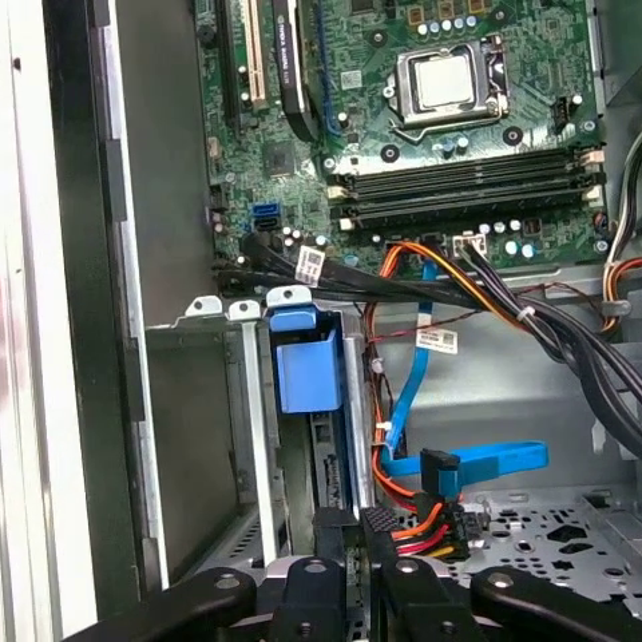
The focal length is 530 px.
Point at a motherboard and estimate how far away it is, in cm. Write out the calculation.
Pixel: (372, 123)
Edge pixels: (206, 135), (601, 135)
Span in pixels = 601 - 206 = 395 px
True span ~ 25.2 cm
Depth = focal length * true span / span in pixels = 530 * 25.2 / 395 = 33.8 cm
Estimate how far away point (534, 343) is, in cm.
34.5
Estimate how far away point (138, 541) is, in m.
0.201
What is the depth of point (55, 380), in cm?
40.0
